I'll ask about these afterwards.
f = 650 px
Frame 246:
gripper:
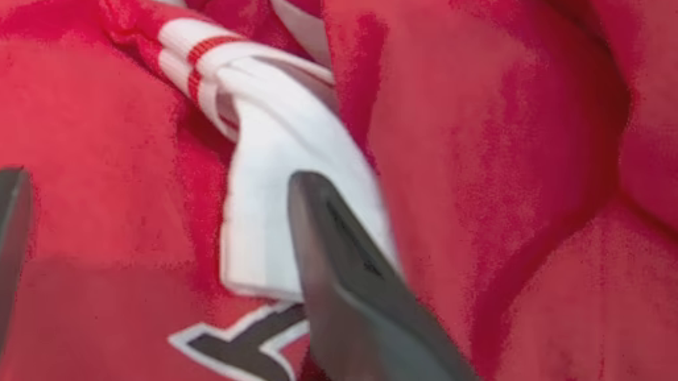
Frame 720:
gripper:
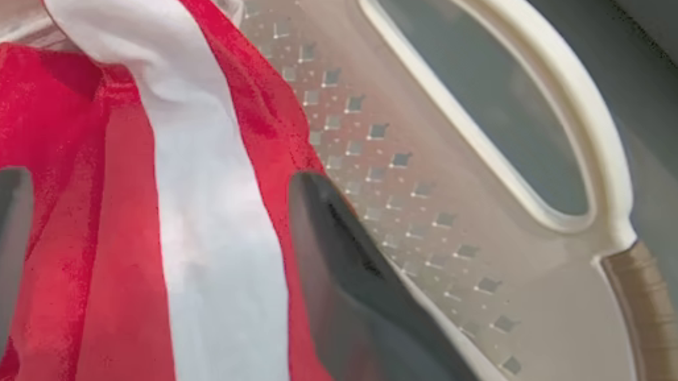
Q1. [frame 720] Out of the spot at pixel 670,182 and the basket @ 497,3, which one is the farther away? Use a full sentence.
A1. Between the basket @ 497,3 and the spot at pixel 670,182, the one that lies farther from the camera is the spot at pixel 670,182.

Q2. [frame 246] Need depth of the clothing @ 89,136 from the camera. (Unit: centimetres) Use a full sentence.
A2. Relative to the camera, the clothing @ 89,136 sits at a depth of 11.7 cm.

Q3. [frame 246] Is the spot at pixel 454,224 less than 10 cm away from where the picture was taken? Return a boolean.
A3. False

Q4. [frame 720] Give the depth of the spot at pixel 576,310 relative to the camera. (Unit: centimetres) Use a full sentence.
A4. The camera sees the spot at pixel 576,310 at a depth of 21.5 cm.

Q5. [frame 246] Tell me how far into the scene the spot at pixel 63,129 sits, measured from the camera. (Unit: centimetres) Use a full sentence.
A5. The camera's distance to the spot at pixel 63,129 comes out to 11.5 cm.

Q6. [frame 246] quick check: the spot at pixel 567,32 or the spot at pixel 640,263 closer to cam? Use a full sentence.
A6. Out of the spot at pixel 567,32 and the spot at pixel 640,263, closest to the camera is the spot at pixel 640,263.

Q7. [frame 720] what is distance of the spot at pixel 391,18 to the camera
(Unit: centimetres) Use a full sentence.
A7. The camera sees the spot at pixel 391,18 at a depth of 21.4 cm.

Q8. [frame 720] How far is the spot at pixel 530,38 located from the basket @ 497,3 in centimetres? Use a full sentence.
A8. Going straight from the spot at pixel 530,38 to the basket @ 497,3 covers 1.2 cm.

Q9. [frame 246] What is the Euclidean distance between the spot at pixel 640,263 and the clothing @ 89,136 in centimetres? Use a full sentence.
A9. The distance from the spot at pixel 640,263 to the clothing @ 89,136 is 10.1 cm.

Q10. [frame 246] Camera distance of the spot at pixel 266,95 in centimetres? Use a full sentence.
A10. Along the camera's viewing axis, the spot at pixel 266,95 is 13.3 cm out.

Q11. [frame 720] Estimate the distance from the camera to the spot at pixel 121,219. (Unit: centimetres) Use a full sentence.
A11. In camera coordinates, the spot at pixel 121,219 has a depth of 16.9 cm.

